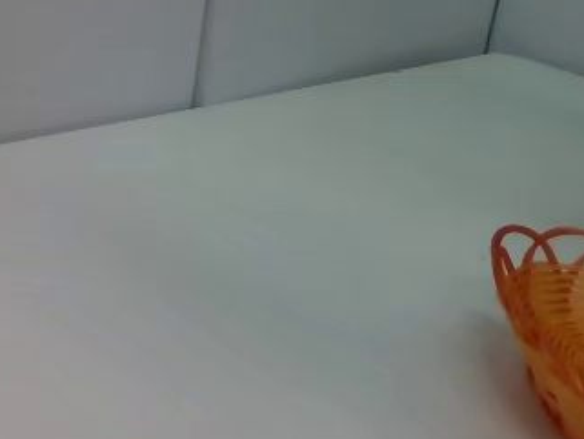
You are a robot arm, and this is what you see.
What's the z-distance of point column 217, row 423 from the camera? Somewhere near 0.366 m.
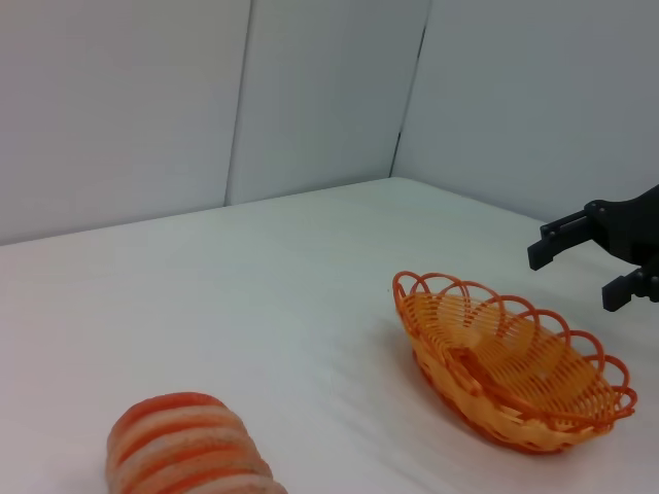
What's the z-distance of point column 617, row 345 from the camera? Somewhere near 0.515 m.
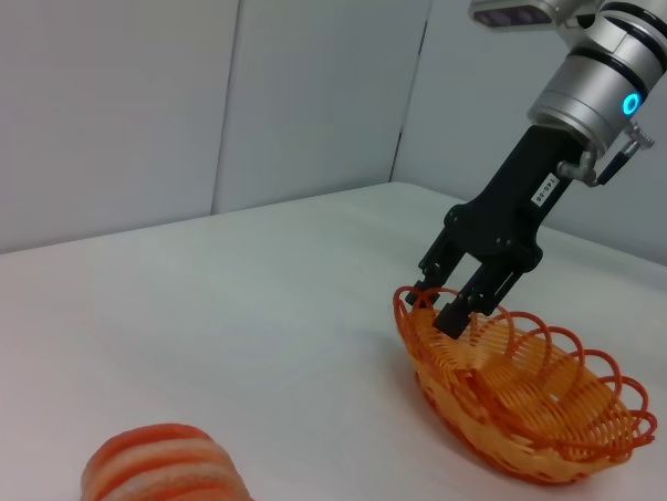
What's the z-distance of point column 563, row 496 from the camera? Somewhere near 0.344 m.
